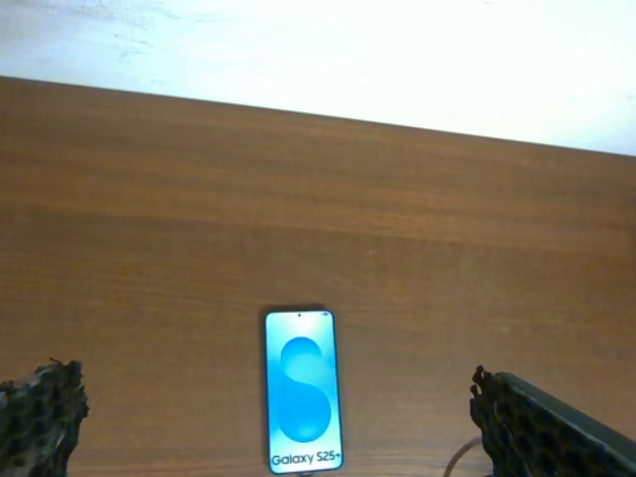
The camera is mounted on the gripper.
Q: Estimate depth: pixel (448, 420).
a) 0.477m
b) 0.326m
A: a
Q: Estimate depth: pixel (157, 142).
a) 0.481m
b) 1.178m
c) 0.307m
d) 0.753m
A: a
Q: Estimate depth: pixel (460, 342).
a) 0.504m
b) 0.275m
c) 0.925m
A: a
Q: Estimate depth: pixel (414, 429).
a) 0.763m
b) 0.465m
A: b
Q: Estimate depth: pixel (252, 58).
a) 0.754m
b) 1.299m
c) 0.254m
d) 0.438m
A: d
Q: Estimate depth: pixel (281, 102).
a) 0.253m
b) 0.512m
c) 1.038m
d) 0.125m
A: b
